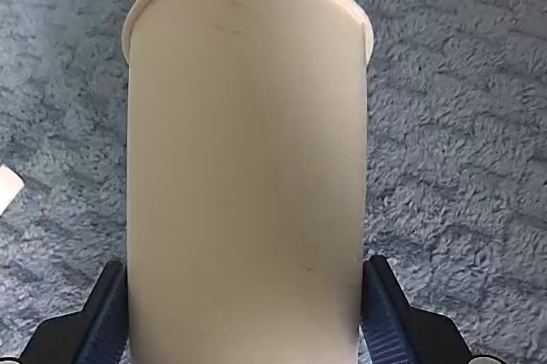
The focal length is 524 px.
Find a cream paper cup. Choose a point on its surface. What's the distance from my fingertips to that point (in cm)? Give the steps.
Where the fingertips would meet: at (248, 288), depth ≈ 12.9 cm
Cream paper cup: at (244, 169), depth ≈ 10.4 cm
Ahead = object depth − fingertip depth = 10.4 − 12.9 = -2.5 cm
Right of the fingertips ≈ -0.1 cm
Down from the fingertips ≈ -3.2 cm
Total distance = √(ahead² + right² + down²) = √((-2.5)² + (-0.1)² + (-3.2)²) = 4.1 cm
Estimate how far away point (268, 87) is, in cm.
10.8
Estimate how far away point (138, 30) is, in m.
0.122
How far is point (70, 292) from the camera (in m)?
0.205
